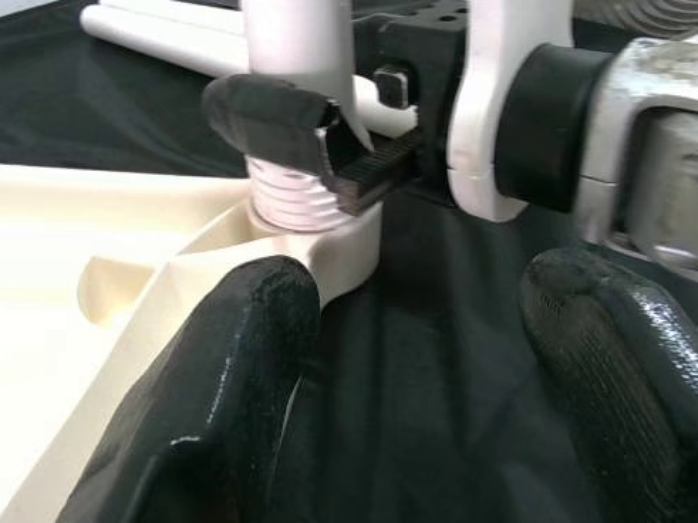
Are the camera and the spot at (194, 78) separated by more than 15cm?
Yes.

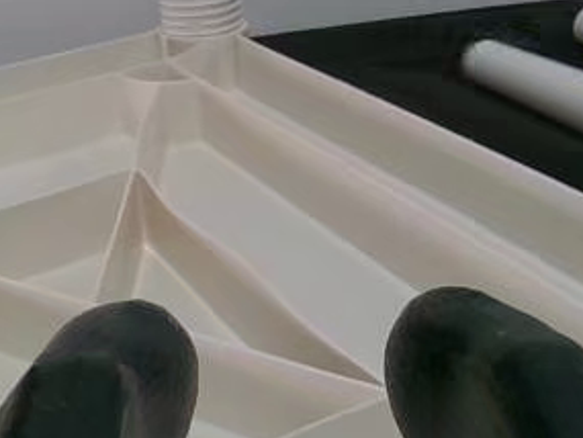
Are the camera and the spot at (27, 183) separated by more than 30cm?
Yes.

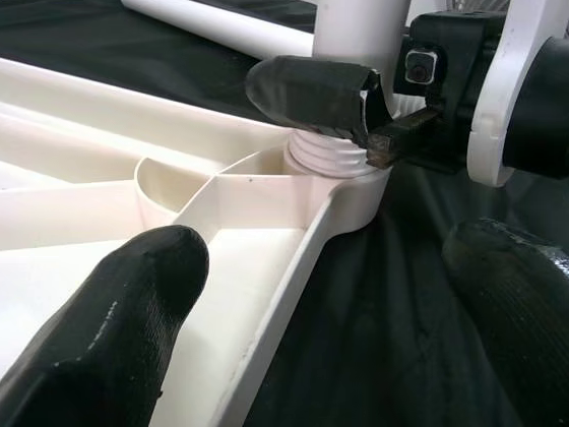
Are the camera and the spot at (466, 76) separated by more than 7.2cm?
Yes.

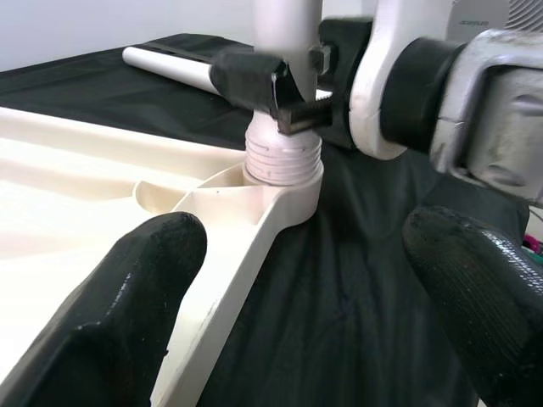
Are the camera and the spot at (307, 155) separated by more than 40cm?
No.

